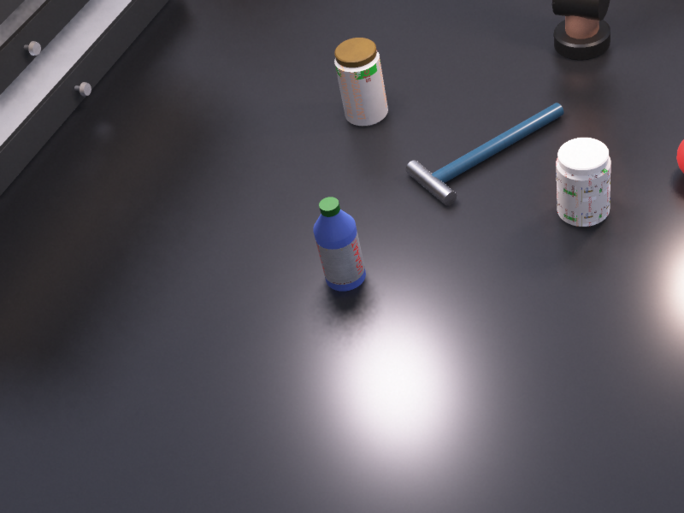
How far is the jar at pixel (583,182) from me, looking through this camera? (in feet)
5.2 feet or so.
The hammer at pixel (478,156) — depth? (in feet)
It's 5.9 feet away.
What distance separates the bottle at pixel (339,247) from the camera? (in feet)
Estimated at 5.2 feet.
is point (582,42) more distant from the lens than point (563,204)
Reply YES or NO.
YES
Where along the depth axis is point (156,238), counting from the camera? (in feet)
The camera is 6.0 feet from point (156,238).
